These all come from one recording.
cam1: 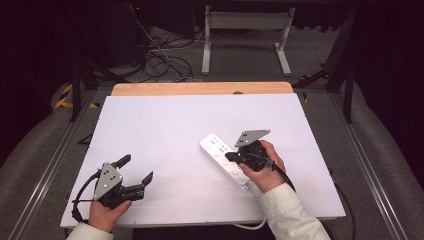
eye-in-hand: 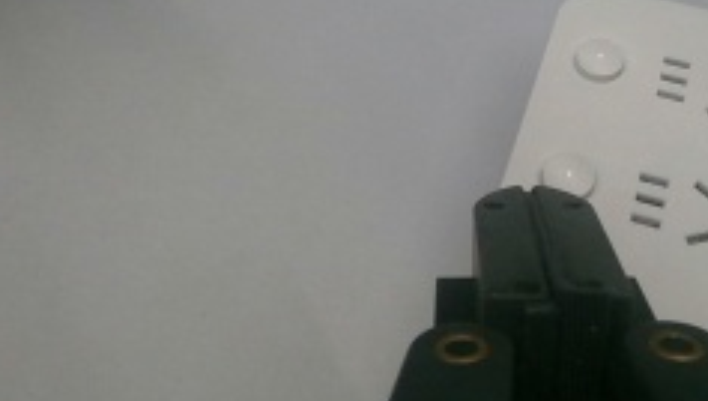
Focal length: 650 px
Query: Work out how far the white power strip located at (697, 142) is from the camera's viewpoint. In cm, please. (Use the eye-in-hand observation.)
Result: 16.8 cm
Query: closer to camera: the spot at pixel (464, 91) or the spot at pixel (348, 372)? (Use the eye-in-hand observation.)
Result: The spot at pixel (348, 372)
